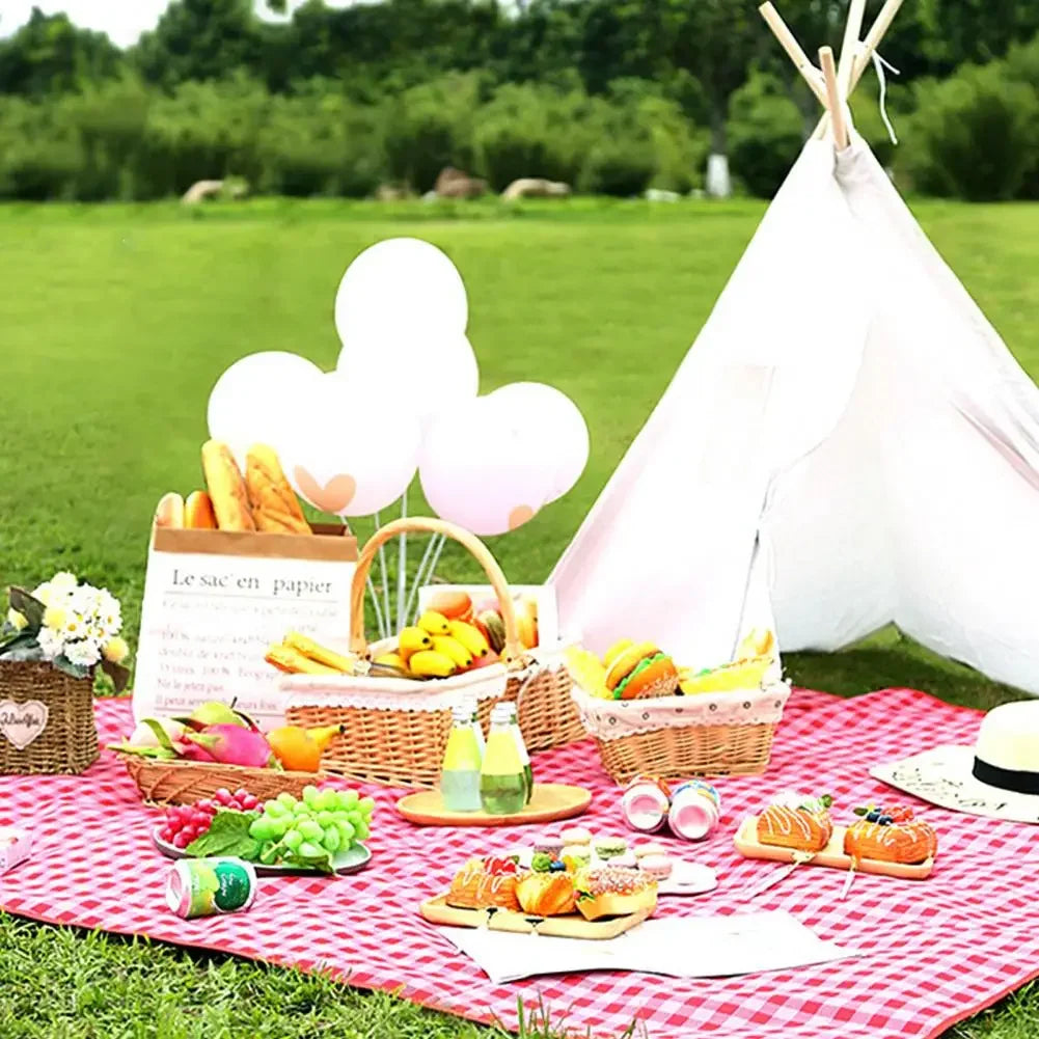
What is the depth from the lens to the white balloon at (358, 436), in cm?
385.0
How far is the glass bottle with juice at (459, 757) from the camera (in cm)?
338.3
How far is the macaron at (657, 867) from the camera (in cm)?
303.7
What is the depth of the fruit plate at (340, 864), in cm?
309.8
